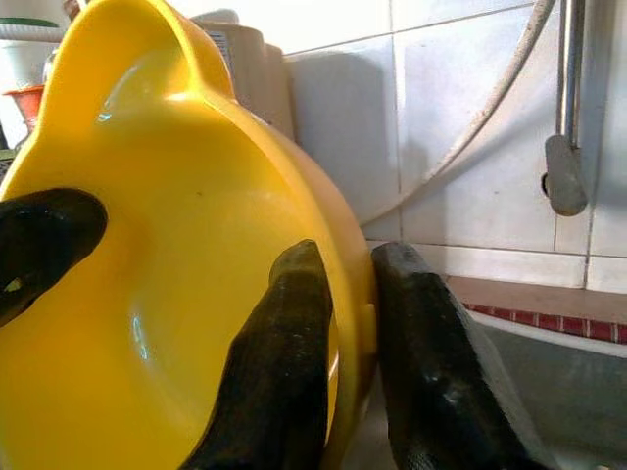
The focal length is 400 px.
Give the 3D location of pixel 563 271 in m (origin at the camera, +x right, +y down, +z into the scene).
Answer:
(0.260, 0.043, 0.406)

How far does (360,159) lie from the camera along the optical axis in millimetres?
482

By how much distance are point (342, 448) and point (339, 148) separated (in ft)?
1.472

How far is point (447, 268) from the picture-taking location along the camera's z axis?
0.464 m

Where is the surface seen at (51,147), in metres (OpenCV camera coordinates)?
(-0.081, -0.026, 0.123)

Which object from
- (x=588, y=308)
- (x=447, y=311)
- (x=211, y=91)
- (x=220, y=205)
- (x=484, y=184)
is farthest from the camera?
(x=484, y=184)

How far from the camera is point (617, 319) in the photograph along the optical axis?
1.151ft

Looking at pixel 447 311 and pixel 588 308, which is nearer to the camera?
pixel 447 311

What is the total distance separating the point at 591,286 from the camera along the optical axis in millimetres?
398

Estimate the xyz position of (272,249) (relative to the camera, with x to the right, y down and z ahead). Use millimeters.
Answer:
(-12, 6, 125)

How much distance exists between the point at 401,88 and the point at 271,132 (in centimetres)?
39.8

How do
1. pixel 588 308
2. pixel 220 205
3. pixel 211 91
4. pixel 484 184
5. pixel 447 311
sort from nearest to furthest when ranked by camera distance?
pixel 447 311
pixel 211 91
pixel 220 205
pixel 588 308
pixel 484 184

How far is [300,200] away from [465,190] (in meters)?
0.400

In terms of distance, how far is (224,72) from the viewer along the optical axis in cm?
10.4

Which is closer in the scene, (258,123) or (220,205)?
(258,123)

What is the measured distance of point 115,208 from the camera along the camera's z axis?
141 mm

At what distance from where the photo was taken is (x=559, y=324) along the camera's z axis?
35.3 centimetres

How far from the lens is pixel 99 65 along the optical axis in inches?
4.57

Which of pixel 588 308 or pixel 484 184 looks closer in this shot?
pixel 588 308

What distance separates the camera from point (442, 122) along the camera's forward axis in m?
0.423

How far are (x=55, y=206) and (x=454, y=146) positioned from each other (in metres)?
0.362

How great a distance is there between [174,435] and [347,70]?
0.422m

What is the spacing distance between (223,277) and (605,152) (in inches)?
15.15
